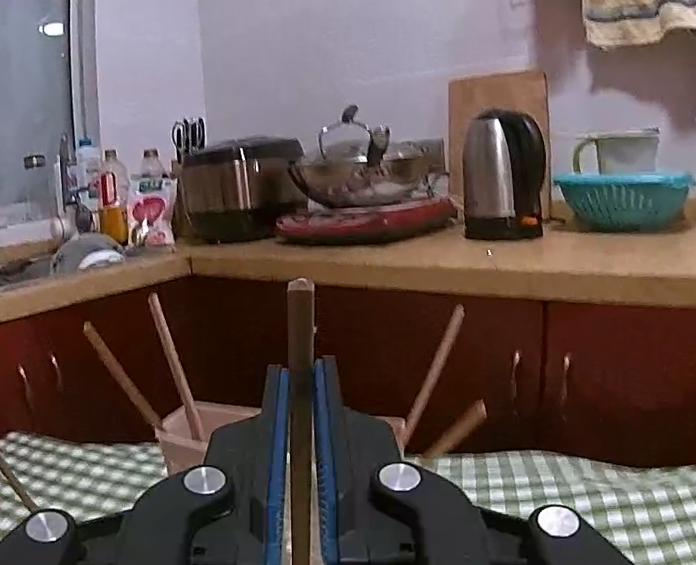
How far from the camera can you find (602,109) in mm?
1032

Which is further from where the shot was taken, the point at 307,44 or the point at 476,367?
the point at 307,44

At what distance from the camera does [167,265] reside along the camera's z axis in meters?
1.01

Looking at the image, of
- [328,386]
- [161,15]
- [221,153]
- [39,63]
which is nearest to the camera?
[328,386]

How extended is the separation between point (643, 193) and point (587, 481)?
21.18 inches

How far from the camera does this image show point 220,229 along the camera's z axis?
1.16 meters

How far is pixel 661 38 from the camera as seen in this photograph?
0.84m

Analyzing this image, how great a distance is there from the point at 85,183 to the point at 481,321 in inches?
44.55

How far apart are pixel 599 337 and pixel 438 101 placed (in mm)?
846

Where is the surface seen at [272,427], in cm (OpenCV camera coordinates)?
(-1.4, 2.7, 9.3)

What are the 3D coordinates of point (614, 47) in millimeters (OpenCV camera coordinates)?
(602, -501, 932)

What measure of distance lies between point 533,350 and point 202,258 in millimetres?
675

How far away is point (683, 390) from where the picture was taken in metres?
0.56

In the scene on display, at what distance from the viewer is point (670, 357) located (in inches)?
22.37

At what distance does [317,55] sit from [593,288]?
115.9 centimetres

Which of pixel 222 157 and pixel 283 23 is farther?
pixel 283 23

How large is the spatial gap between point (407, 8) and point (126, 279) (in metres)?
1.00

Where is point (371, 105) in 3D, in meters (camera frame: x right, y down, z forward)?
(0.071, -0.494, 1.375)

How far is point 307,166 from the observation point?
3.477 feet

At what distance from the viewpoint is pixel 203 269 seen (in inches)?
40.66

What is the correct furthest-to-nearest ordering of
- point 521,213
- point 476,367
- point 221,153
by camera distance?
point 221,153
point 521,213
point 476,367

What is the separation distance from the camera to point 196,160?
44.78 inches

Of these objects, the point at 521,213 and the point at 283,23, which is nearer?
the point at 521,213
